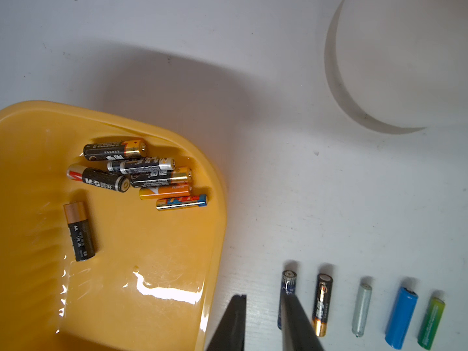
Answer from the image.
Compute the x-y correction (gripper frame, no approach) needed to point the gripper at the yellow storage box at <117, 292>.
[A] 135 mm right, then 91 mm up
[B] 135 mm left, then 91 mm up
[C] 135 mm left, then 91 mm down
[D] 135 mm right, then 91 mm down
[C] 135 mm left, then 91 mm down
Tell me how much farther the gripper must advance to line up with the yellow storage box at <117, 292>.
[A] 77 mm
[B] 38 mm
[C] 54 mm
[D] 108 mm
[A] 77 mm
